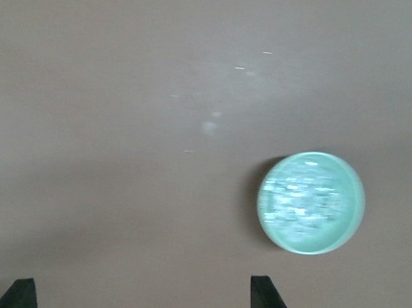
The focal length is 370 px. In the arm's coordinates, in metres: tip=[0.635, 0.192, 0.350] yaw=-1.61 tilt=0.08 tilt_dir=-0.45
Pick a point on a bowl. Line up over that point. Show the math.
Bowl: pixel (350, 223)
Going straight down, the gripper lands at: (149, 182)
Error right in the image: about 0.266 m
Error up in the image: about -0.055 m
Image right, in the arm's axes = (cos(yaw), sin(yaw)) = (cos(-1.61), sin(-1.61)) = (-0.039, -0.999)
Image up, in the arm's axes = (-sin(yaw), cos(yaw)) = (0.999, -0.039)
Move = error right * image right + error up * image up = 0.266 * (-0.039, -0.999) + (-0.055) * (0.999, -0.039) = (-0.065, -0.264) m
New position = tip + move = (0.635, 0.192) + (-0.065, -0.264) = (0.570, -0.072) m
Length of the move = sqrt((-0.065)^2 + (-0.264)^2) = 0.272 m
Lined up already (within 0.02 m)? 0.272 >= 0.02, so no
